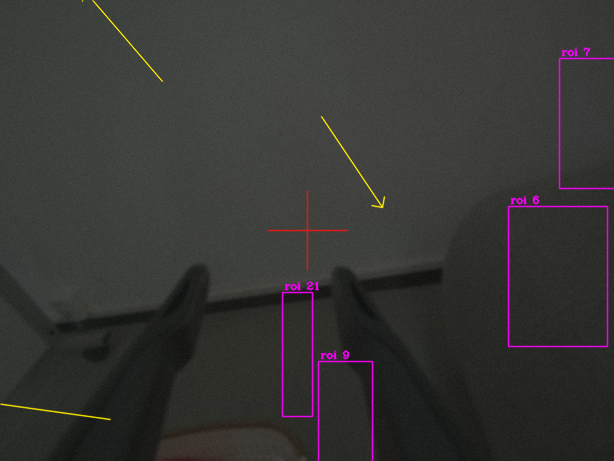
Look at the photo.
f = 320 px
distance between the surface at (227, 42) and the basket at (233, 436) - 65.4 cm
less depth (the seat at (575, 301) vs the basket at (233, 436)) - the seat
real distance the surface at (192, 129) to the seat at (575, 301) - 64.0 cm
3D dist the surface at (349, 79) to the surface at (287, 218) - 30.1 cm
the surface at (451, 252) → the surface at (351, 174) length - 27.0 cm
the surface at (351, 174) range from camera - 66.4 cm
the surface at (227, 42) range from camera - 55.9 cm
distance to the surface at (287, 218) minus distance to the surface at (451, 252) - 25.1 cm
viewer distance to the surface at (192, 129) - 63.4 cm
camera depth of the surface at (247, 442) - 43.9 cm
